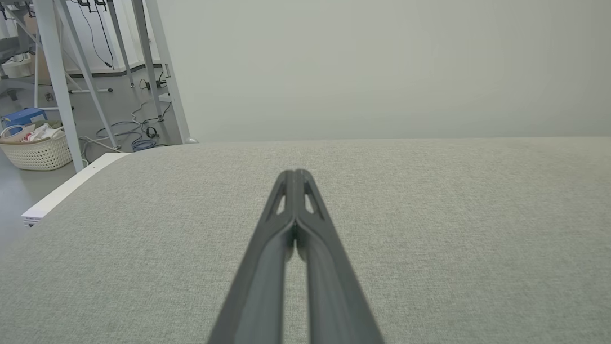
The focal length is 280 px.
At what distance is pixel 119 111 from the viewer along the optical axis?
1853 millimetres

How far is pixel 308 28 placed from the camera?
1.966 feet

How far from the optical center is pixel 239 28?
0.61 metres

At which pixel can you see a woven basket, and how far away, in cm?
(38, 151), 107.8 cm

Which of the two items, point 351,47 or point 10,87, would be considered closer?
point 351,47

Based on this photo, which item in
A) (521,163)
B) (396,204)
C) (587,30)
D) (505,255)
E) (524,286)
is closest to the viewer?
(524,286)

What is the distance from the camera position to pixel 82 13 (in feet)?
6.61

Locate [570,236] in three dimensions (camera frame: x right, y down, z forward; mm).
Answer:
(261, 64, 281)

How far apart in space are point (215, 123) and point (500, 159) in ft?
2.12

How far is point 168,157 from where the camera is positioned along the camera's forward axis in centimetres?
45.6

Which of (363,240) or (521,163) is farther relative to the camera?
(521,163)

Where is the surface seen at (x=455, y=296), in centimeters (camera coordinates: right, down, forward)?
(12.1, 10.2, 23.3)

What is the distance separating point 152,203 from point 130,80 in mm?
2671

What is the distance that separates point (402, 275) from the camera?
0.25 meters

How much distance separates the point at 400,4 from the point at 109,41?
2.71m

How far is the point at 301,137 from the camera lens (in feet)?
2.48

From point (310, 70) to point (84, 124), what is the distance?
1756mm

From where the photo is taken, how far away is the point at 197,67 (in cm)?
66.9
